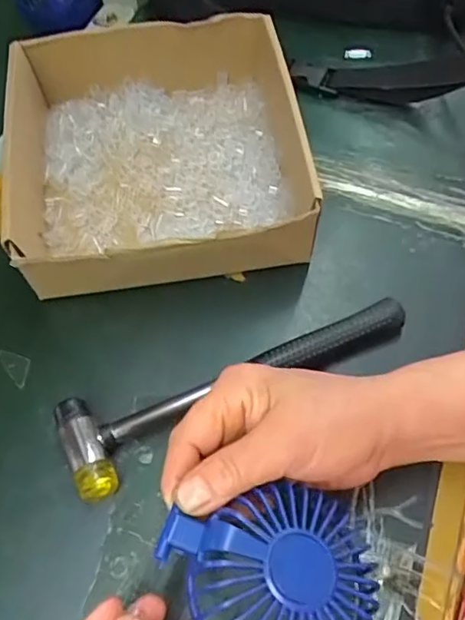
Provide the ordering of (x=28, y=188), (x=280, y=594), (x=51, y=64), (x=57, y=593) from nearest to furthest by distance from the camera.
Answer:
(x=280, y=594) < (x=57, y=593) < (x=28, y=188) < (x=51, y=64)

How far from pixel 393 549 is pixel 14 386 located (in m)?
0.259

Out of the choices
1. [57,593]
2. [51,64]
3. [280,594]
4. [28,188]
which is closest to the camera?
[280,594]

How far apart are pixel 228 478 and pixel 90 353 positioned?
0.543ft

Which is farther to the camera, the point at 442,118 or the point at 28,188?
the point at 442,118

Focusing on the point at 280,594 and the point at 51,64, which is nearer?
the point at 280,594

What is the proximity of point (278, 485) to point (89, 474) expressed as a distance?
0.120m

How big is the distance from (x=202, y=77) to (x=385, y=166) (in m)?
0.171

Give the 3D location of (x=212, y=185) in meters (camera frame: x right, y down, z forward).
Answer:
(-0.015, -0.094, 0.434)

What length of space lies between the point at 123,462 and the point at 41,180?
22.7 cm

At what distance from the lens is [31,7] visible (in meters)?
0.547

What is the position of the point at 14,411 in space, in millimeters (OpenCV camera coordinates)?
(-142, 66, 363)

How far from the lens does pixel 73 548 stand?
321mm

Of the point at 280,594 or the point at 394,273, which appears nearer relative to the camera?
the point at 280,594

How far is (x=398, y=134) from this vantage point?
1.593ft

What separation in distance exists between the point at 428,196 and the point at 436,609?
0.964 feet

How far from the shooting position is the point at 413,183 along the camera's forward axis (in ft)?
1.491

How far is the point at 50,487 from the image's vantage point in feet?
1.114

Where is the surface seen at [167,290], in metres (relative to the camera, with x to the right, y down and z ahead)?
(-0.047, -0.014, 0.404)

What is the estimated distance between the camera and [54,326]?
0.390m

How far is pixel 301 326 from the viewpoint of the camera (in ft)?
1.298

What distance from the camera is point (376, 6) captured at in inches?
20.57

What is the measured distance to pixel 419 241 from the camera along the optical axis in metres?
0.430
